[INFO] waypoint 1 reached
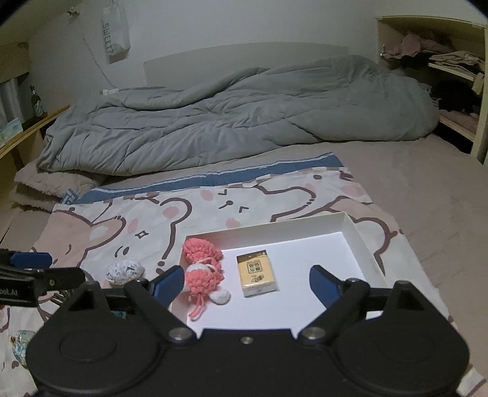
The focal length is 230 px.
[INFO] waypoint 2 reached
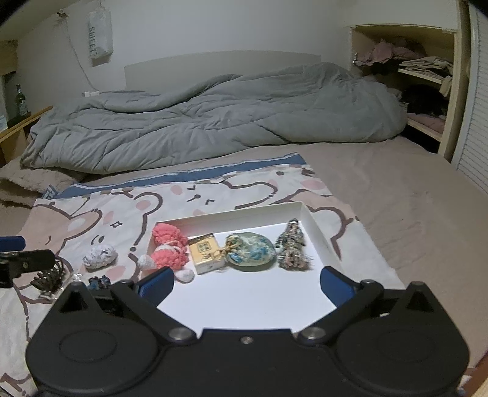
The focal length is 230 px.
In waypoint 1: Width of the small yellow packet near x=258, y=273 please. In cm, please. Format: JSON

{"result_cm": 5.5}

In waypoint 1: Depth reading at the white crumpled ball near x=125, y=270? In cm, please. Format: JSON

{"result_cm": 37.5}

